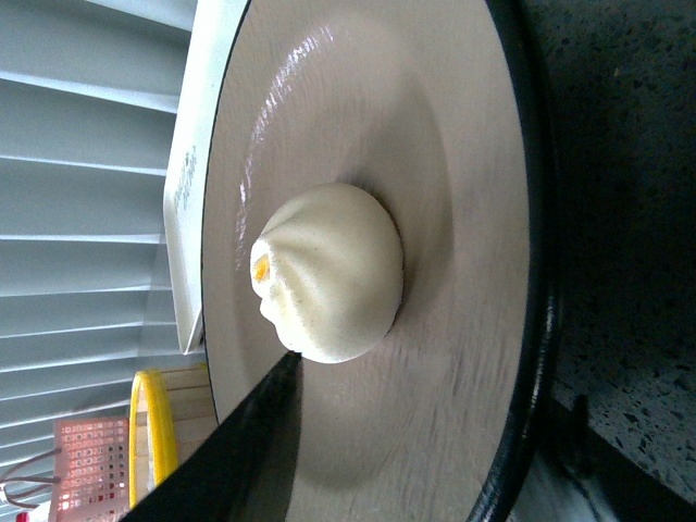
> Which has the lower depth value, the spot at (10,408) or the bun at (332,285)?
bun at (332,285)
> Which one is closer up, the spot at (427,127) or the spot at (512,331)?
spot at (512,331)
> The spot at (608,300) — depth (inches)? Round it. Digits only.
4
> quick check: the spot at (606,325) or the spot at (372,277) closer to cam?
spot at (606,325)
